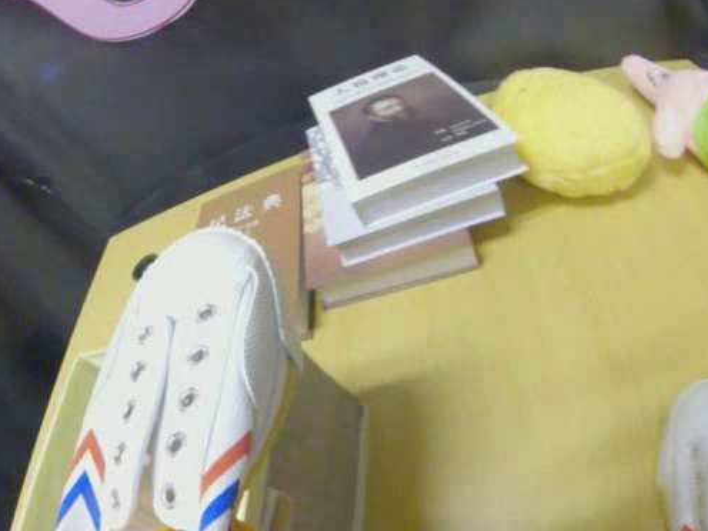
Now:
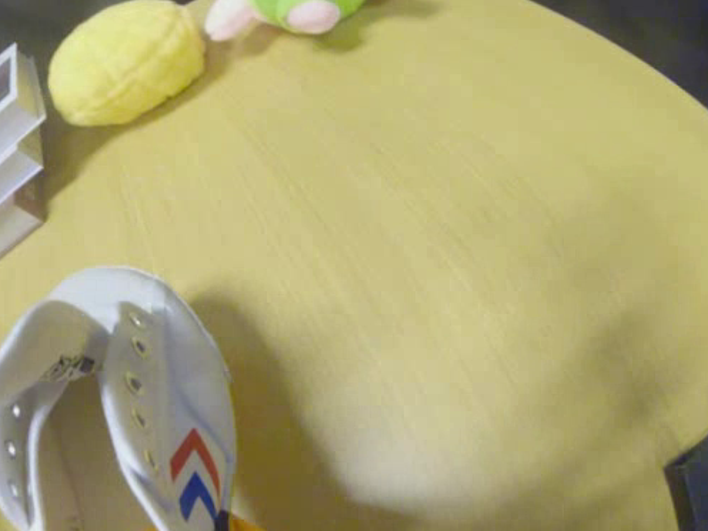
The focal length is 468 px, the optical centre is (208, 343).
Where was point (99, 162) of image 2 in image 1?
[536, 225]
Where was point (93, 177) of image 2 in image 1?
[536, 240]
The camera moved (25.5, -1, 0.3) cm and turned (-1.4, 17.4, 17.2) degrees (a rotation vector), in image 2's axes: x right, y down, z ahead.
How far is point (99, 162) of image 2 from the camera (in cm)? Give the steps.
Match in image 1: (536, 225)
Lens distortion: too large to triangulate
Depth by eye ≈ 41.6 cm
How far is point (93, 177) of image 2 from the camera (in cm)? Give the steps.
Match in image 1: (536, 240)
Lens distortion: too large to triangulate
Depth by eye ≈ 41.2 cm
